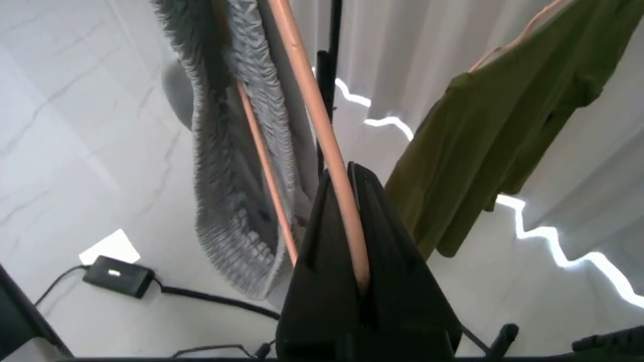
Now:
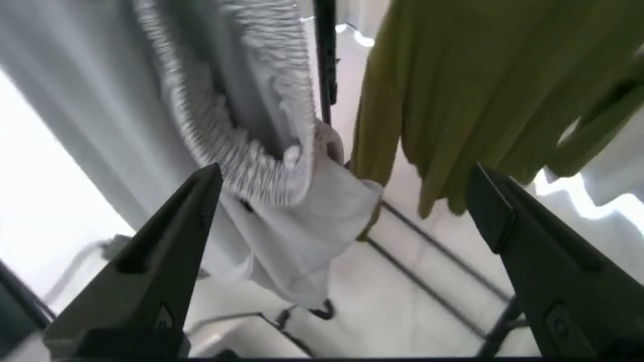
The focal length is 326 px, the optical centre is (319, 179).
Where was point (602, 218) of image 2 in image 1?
[576, 269]
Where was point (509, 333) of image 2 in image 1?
out of view
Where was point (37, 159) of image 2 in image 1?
[32, 175]
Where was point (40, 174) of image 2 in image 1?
[32, 190]
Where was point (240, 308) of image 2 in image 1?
[221, 339]
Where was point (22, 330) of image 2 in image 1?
[19, 332]
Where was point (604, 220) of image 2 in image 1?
[578, 271]
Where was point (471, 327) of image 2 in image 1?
out of view
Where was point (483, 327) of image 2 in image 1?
out of view
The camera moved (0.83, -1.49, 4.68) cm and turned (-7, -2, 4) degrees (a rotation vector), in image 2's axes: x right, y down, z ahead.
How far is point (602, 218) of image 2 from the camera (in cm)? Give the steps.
Match in image 1: (576, 269)
Lens distortion: too large to triangulate
Depth ≈ 111.7 cm
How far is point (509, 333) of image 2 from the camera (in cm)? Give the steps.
Match in image 1: out of view, so can't triangulate
Depth ≈ 98.1 cm
